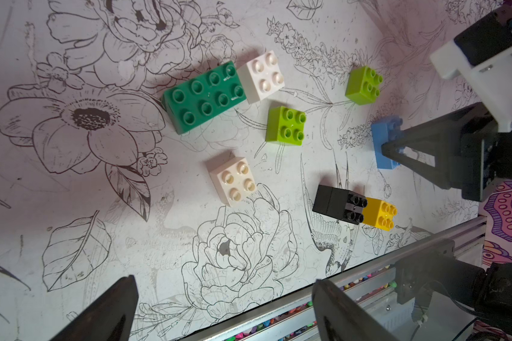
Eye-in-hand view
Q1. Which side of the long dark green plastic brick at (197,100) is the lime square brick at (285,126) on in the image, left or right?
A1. right

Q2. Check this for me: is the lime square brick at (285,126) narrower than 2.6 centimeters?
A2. nope

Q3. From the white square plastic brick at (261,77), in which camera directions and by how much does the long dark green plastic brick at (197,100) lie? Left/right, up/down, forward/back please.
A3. 5.3 centimeters left, 2.6 centimeters down, 2.2 centimeters back

